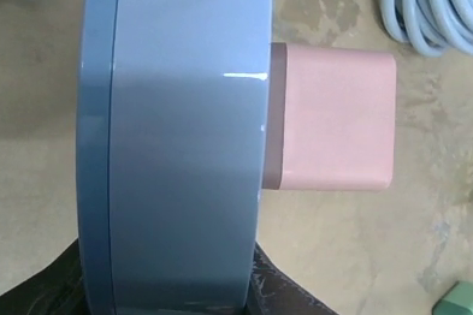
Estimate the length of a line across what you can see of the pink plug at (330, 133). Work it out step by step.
Physical span ≈ 4.1 cm
Edge pixels: (327, 190), (336, 50)
Span in pixels = √((336 - 327)² + (190 - 50)²) = 140 px
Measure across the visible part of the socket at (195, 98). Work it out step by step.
Physical span ≈ 2.9 cm
Edge pixels: (77, 90), (268, 103)
Span in pixels = √((268 - 77)² + (103 - 90)²) = 191 px
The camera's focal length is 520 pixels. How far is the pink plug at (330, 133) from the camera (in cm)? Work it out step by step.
Depth = focal length · physical span / span in pixels = 520 · 4.1 / 140 = 15.2 cm
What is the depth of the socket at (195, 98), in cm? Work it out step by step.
Depth = focal length · physical span / span in pixels = 520 · 2.9 / 191 = 7.9 cm
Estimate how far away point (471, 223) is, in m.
0.422
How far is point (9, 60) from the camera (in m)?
0.180
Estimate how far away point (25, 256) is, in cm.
19.5
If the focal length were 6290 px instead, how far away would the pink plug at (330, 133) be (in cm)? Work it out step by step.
Depth = focal length · physical span / span in pixels = 6290 · 4.1 / 140 = 184.2 cm
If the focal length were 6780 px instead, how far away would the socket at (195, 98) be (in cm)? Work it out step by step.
Depth = focal length · physical span / span in pixels = 6780 · 2.9 / 191 = 102.9 cm
